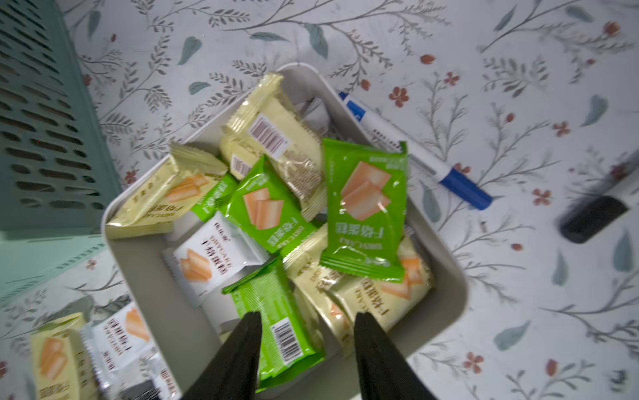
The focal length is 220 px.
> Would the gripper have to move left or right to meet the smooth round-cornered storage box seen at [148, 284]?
From what I can see, left.
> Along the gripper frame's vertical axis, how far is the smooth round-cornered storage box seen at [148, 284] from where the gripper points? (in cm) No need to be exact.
You'd move 4 cm down.
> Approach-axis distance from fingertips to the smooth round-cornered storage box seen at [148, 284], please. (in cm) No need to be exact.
Roughly 6 cm.
